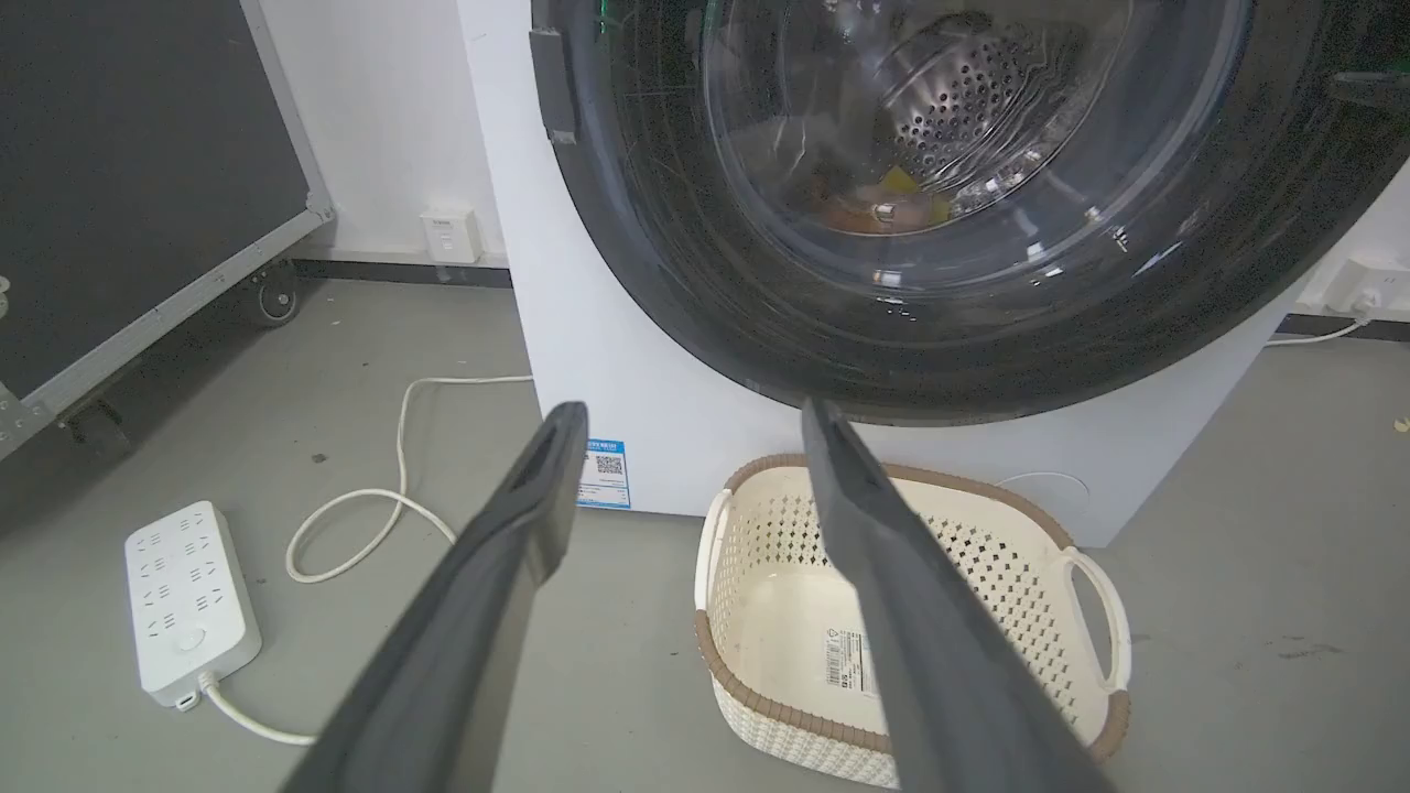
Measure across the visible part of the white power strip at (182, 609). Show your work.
Actual size ≈ 11.0 cm
Endpoints: (133, 624), (246, 590)
Apparent size = √((246 - 133)² + (624 - 590)²) = 118 px
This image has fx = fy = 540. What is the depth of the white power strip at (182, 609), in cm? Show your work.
Distance = focal length · actual size / apparent size = 540 · 11.0 / 118 = 50.3 cm
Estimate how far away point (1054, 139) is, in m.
0.358
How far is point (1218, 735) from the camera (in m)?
0.458
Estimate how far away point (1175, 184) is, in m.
0.318
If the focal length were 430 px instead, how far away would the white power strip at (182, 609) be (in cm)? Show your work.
Distance = focal length · actual size / apparent size = 430 · 11.0 / 118 = 40.1 cm
